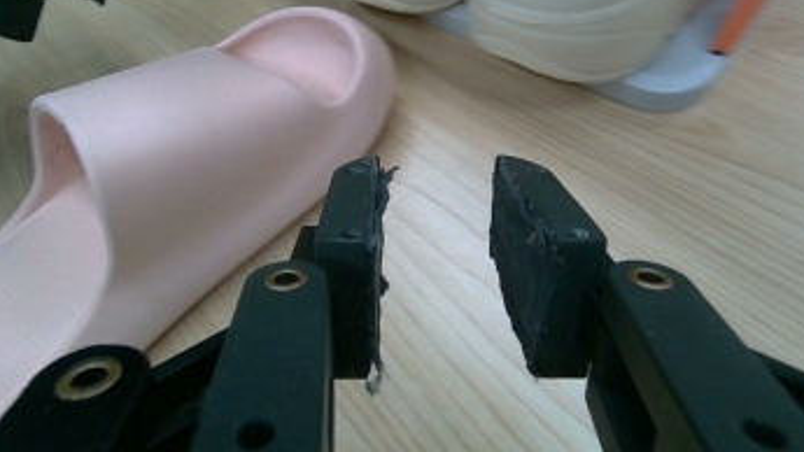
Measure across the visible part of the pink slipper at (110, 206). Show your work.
Real span ≈ 10.1 cm
Endpoints: (30, 111), (191, 301)
Apparent span = √((191 - 30)² + (301 - 111)²) = 249 px
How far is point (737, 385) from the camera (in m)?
0.05
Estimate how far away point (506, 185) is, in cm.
9.6
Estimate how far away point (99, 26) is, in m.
0.35
